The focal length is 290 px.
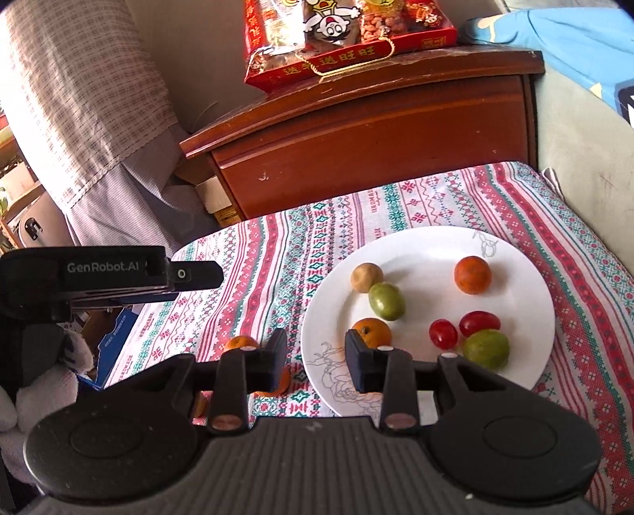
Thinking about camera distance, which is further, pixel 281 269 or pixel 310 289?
pixel 281 269

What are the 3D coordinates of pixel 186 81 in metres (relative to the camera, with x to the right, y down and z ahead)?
(-0.357, -0.522, 0.654)

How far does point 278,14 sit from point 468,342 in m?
0.573

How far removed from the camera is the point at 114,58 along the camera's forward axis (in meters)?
0.399

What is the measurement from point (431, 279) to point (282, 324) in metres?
0.143

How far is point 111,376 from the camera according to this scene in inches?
11.57

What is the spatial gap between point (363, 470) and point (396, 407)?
0.075 feet

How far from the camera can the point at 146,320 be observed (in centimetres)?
36.0

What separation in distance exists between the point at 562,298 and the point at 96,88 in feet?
2.510

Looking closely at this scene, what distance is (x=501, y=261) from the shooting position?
218mm

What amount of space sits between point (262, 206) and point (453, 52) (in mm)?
342

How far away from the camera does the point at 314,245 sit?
34.5 cm

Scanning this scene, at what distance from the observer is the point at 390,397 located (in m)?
0.068

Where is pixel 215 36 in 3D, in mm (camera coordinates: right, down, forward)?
(-258, -607, 568)

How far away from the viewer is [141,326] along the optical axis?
35.6cm

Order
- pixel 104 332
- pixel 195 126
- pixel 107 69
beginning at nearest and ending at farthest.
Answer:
pixel 107 69, pixel 104 332, pixel 195 126

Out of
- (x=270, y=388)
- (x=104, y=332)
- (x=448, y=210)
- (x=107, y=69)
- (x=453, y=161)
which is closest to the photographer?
(x=270, y=388)

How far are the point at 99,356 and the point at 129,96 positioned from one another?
53.8cm

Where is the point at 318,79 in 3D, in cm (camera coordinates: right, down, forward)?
(0.8, -29.5, 39.7)

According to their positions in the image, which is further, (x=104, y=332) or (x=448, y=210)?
(x=104, y=332)

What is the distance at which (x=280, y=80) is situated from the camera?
1.624ft

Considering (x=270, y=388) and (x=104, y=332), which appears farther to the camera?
(x=104, y=332)

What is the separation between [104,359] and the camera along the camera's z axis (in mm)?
453
